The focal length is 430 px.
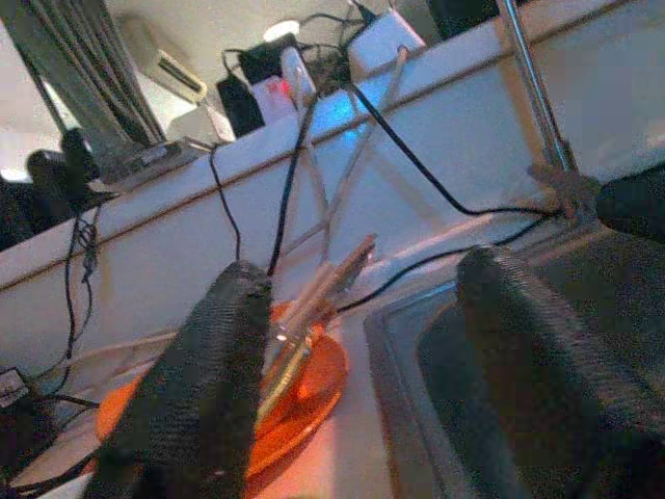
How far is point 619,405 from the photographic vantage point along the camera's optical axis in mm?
58

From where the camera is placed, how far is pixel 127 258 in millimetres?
517

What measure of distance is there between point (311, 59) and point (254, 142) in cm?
12.6

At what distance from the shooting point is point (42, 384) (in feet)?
1.725

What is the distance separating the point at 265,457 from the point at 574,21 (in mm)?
524

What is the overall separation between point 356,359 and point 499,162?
0.924ft

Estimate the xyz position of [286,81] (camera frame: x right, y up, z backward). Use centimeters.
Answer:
(-5.5, 20.0, -48.7)

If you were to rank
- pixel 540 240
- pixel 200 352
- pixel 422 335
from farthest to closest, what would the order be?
1. pixel 540 240
2. pixel 422 335
3. pixel 200 352

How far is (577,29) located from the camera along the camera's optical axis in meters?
0.461

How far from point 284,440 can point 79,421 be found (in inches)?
14.94

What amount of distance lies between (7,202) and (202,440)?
0.645 m

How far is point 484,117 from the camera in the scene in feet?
1.539

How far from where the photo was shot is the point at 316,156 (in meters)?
0.491

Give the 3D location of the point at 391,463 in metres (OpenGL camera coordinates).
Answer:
(0.031, -0.113, -0.222)

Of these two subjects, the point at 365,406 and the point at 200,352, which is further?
the point at 365,406

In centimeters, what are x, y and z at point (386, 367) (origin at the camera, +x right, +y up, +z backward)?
(4.2, -9.1, -32.9)

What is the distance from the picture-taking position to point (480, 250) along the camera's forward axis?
0.316 feet

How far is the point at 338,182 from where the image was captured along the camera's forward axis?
49.4cm

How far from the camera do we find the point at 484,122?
46.9cm

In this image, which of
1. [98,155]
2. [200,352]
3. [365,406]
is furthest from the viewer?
[98,155]

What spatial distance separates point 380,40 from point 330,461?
39.7cm

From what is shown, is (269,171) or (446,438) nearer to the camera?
(446,438)

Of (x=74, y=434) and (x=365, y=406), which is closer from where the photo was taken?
(x=365, y=406)
